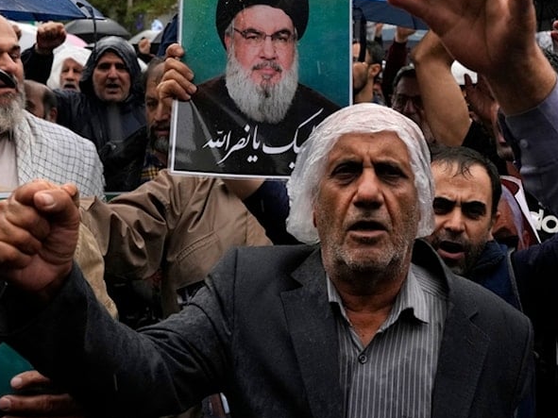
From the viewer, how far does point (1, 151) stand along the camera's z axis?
3.78 meters

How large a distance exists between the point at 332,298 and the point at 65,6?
382cm

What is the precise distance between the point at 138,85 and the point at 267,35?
3.39 m

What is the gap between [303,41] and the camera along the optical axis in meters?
3.32

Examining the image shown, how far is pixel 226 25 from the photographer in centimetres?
328

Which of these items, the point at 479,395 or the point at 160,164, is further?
the point at 160,164

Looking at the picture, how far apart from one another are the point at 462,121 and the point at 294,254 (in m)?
1.97

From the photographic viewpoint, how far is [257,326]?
2340 mm

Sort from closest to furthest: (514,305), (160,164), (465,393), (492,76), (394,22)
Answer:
(492,76) → (465,393) → (514,305) → (160,164) → (394,22)

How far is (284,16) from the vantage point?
10.8ft

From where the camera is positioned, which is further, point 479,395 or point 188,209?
point 188,209

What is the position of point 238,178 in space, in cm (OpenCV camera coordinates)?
(-13, -9, 332)

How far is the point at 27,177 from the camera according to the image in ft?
12.1

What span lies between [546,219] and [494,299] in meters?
1.60

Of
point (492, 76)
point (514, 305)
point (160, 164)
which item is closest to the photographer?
point (492, 76)

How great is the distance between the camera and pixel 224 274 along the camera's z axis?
95.0 inches

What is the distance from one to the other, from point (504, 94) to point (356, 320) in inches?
36.0

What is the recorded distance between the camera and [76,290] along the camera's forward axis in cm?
181

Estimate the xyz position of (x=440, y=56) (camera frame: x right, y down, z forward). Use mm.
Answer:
(632, -599, 4243)

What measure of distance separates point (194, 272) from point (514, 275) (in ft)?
3.44

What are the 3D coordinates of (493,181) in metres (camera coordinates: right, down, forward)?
(0.69, -0.09, 3.49)

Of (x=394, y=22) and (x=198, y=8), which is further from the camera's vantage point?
(x=394, y=22)

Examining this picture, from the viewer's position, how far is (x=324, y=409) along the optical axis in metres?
2.23
